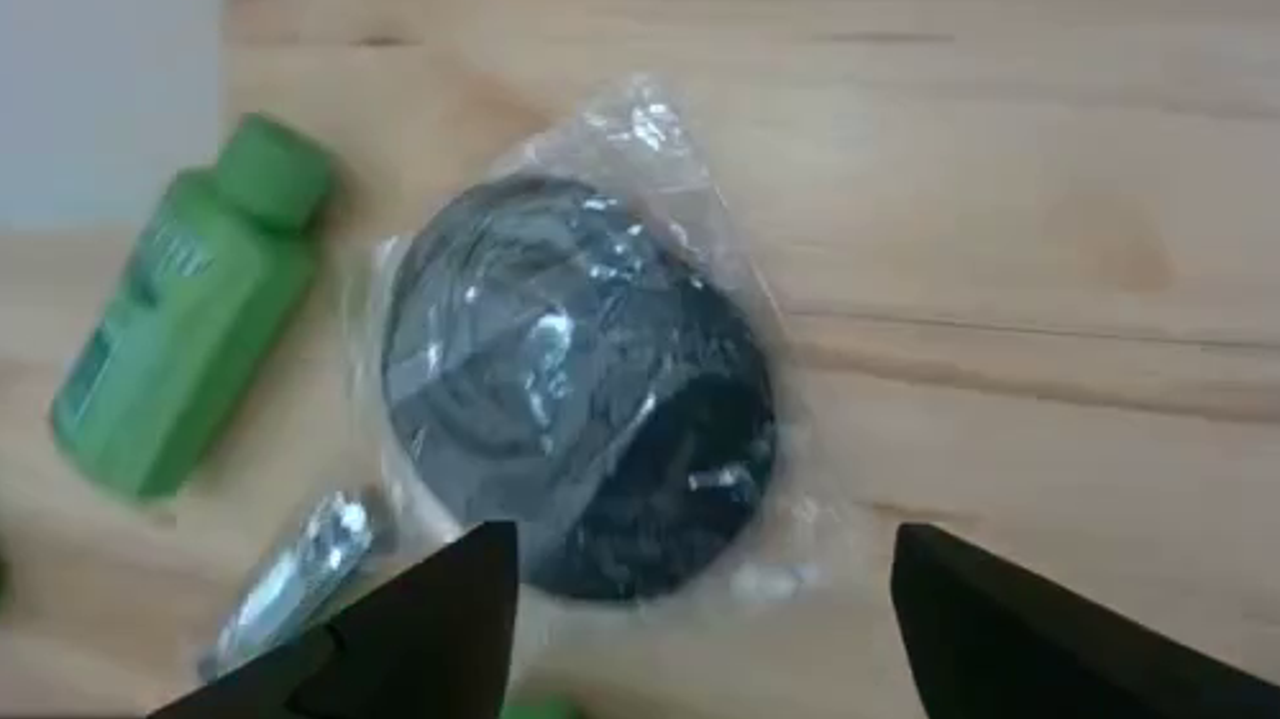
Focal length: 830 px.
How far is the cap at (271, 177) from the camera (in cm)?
18.9
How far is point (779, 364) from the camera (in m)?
0.165
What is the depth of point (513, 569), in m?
0.106
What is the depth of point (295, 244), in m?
0.195
